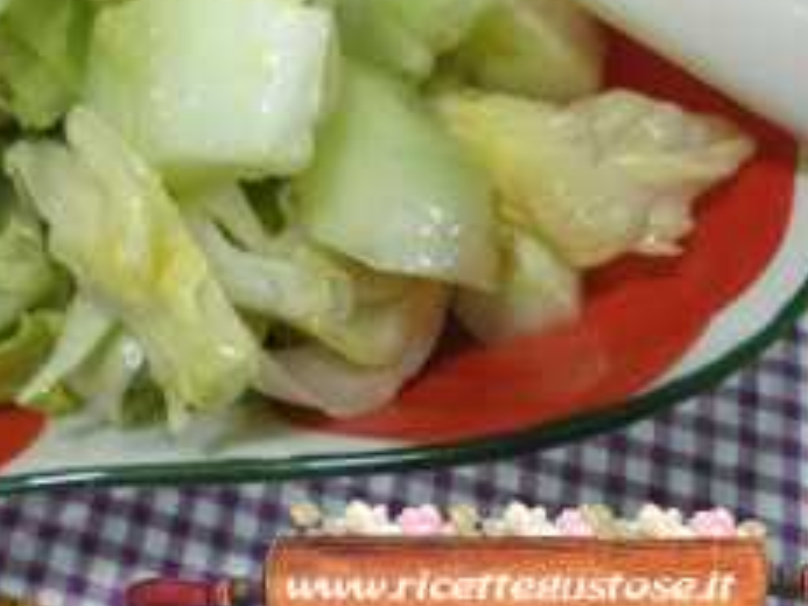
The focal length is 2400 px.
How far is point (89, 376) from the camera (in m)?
0.302
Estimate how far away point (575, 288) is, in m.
0.308
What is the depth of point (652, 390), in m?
0.287
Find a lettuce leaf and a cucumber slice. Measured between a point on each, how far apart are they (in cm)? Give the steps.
Lettuce leaf: at (138, 260), depth ≈ 29.2 cm
Cucumber slice: at (211, 78), depth ≈ 29.3 cm
Gap across the image ≈ 2.4 cm
Depth gap = 29.3 − 29.2 = 0.1 cm
Distance = √(gap across the image² + depth gap²) = √(2.4² + 0.1²) = 2.4 cm
